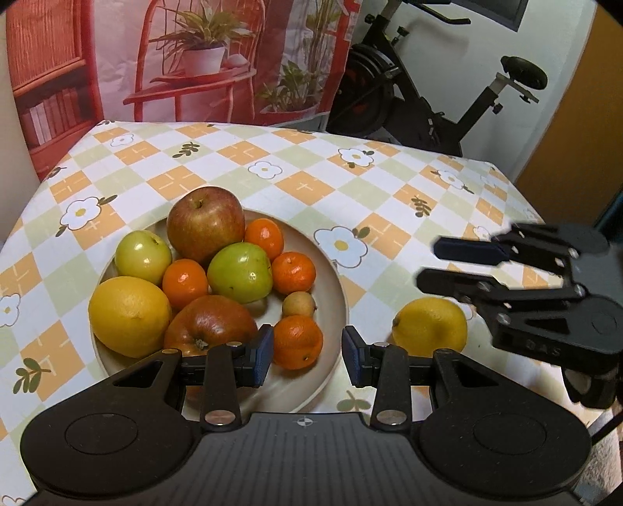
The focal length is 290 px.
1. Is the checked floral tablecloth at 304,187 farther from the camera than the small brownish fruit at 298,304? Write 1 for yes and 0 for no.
1
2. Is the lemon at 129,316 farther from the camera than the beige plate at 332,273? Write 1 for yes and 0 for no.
0
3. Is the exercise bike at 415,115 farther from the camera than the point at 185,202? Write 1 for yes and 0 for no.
1
